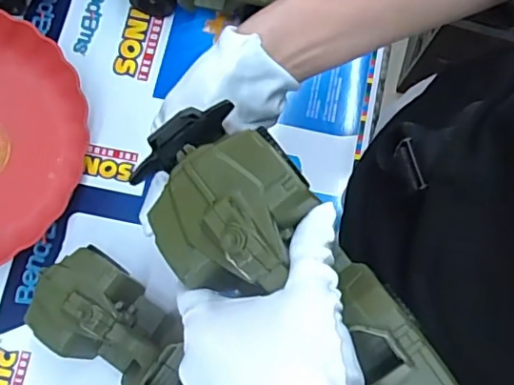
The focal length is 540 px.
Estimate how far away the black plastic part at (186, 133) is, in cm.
30.3
